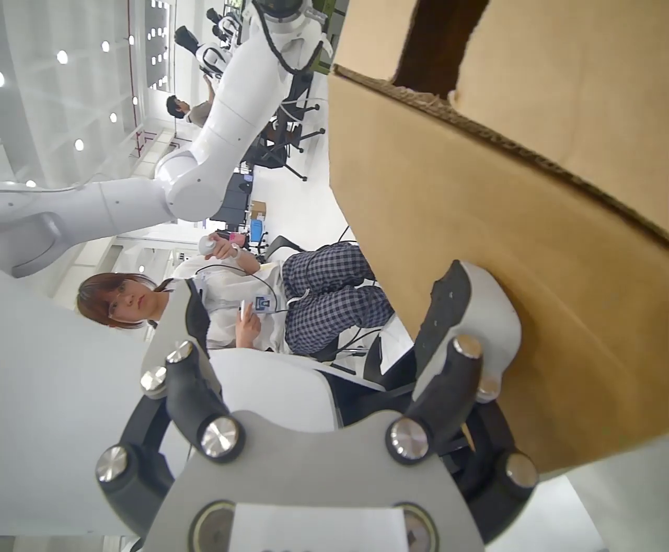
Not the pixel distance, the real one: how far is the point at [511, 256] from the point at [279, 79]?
451 mm
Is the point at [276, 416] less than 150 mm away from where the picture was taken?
no
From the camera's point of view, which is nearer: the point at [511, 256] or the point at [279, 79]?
the point at [511, 256]
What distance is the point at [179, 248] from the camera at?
5770 mm
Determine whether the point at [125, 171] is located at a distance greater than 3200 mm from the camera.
yes
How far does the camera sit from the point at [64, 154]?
4277 mm
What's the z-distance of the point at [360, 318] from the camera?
766 mm
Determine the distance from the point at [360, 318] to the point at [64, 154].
6445 mm
